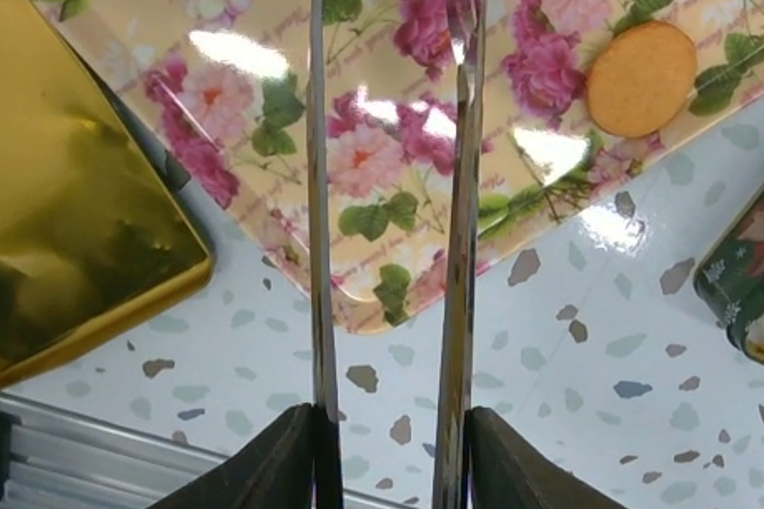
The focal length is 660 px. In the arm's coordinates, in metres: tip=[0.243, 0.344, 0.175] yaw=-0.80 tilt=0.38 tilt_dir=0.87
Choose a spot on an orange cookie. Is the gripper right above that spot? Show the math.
Orange cookie: pixel (641, 77)
Going straight down, the gripper lands at: (409, 210)
Gap right in the image ≈ 0.088 m
Gap up in the image ≈ 0.058 m
Image right, in the arm's axes = (cos(yaw), sin(yaw)) = (cos(-0.80), sin(-0.80)) = (0.697, -0.717)
Image up, in the arm's axes = (-sin(yaw), cos(yaw)) = (0.717, 0.697)
Move = gap right × image right + gap up × image up = 0.088 × (0.697, -0.717) + 0.058 × (0.717, 0.697) = (0.103, -0.023) m
Target = tip + move = (0.243, 0.344) + (0.103, -0.023) = (0.346, 0.321) m
Length of the move = √(0.103² + (-0.023)²) = 0.106 m
Lined up (within 0.02 m)? 0.106 ≥ 0.02, so no
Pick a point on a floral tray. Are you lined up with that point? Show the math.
Floral tray: pixel (190, 22)
Going straight down, the gripper lands at: (409, 210)
Gap right in the image ≈ -0.087 m
Gap up in the image ≈ 0.076 m
Image right, in the arm's axes = (cos(yaw), sin(yaw)) = (cos(-0.80), sin(-0.80)) = (0.697, -0.717)
Image up, in the arm's axes = (-sin(yaw), cos(yaw)) = (0.717, 0.697)
Move = gap right × image right + gap up × image up = -0.087 × (0.697, -0.717) + 0.076 × (0.717, 0.697) = (-0.006, 0.115) m
Target = tip + move = (0.243, 0.344) + (-0.006, 0.115) = (0.237, 0.459) m
Length of the move = √((-0.006)² + 0.115²) = 0.115 m
Lined up (within 0.02 m)? 0.115 ≥ 0.02, so no
